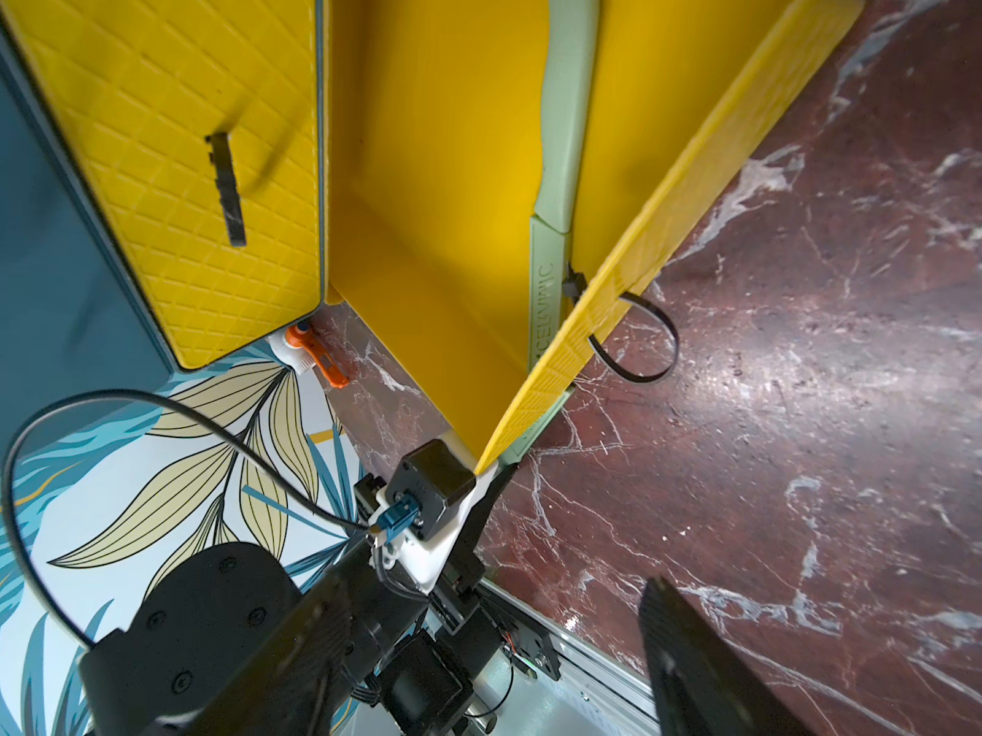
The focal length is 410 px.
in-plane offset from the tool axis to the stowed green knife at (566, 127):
Right: 27 mm / up: 92 mm
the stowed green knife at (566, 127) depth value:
157 mm
